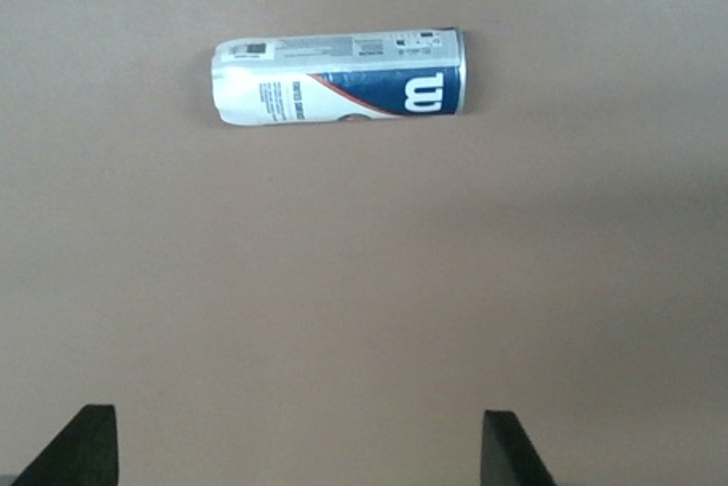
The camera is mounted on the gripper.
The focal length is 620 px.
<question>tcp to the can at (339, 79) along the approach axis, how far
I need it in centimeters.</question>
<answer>Roughly 35.6cm ahead of the tips.</answer>
